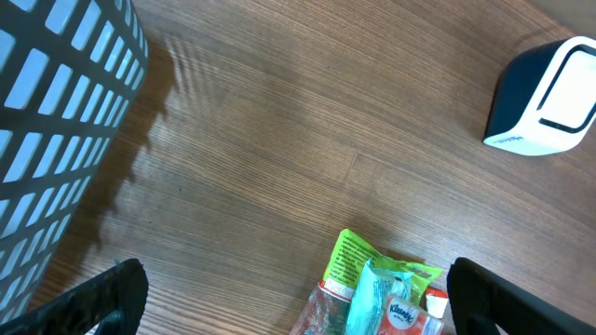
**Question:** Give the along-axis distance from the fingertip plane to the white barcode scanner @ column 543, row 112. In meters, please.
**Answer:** 0.251 m.

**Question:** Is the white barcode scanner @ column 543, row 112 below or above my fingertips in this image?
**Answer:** Above.

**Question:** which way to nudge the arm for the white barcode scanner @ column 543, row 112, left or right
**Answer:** Right.

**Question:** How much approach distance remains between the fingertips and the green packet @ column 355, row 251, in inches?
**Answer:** 7.5 in.

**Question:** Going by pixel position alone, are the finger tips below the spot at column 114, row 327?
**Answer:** No.

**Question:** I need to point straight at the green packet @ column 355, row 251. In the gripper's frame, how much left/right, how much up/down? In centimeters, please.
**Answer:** Right: 6.3 cm, down: 16.0 cm.

